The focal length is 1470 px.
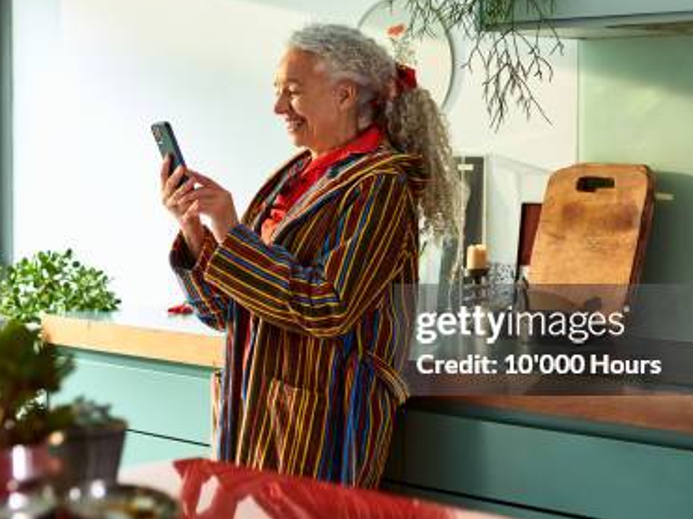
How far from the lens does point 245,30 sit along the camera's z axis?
13.9ft

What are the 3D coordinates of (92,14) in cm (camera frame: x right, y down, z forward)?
(-82, -79, 470)

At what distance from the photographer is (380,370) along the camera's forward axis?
115 inches

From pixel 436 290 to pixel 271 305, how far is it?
2.59ft

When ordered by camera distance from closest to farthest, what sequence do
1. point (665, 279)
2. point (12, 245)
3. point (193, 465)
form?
point (193, 465)
point (665, 279)
point (12, 245)

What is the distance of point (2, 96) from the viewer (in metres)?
5.03

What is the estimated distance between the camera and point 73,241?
15.8 ft

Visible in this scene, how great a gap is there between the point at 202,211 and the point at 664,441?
3.18ft

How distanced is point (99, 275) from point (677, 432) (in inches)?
78.5

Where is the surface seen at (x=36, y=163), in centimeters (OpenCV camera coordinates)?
(-104, -32, 493)

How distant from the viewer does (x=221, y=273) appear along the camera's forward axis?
2784mm

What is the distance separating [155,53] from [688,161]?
182 cm

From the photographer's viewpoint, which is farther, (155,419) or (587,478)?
(155,419)

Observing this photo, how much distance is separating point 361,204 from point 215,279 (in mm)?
316

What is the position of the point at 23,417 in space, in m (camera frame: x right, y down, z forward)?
(-0.30, 0.15, 1.36)

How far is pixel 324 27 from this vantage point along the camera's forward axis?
9.91 ft

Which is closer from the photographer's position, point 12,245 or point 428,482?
point 428,482

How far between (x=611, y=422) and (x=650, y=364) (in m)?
0.38

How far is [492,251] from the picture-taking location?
3677 millimetres

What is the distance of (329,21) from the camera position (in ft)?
13.1

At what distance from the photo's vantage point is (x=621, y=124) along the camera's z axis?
3471 millimetres

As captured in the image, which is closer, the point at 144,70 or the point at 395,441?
the point at 395,441

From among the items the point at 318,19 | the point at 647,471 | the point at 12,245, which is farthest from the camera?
the point at 12,245
